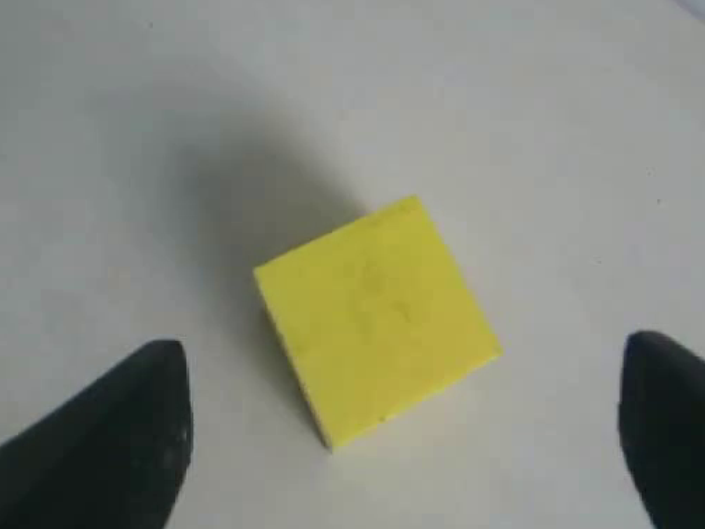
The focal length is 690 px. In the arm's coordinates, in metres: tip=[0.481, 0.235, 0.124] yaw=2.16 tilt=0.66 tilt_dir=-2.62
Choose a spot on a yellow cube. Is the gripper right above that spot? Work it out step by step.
Yellow cube: pixel (379, 319)
Where the gripper would land: (378, 400)
Offset right in the picture ≈ 0.000 m
Offset up in the picture ≈ 0.023 m
Picture right, in the arm's axes = (cos(yaw), sin(yaw)) = (cos(2.16), sin(2.16)) = (-0.556, 0.831)
Picture up, in the arm's axes = (-sin(yaw), cos(yaw)) = (-0.831, -0.556)
Move = offset right × picture right + offset up × picture up = 0.000 × (-0.556, 0.831) + 0.023 × (-0.831, -0.556) = (-0.019, -0.013) m
Goal = tip + move = (0.481, 0.235) + (-0.019, -0.013) = (0.462, 0.222) m
Length of the move = √((-0.019)² + (-0.013)²) = 0.023 m
Lined up (within 0.02 m)? 0.023 ≥ 0.02, so no
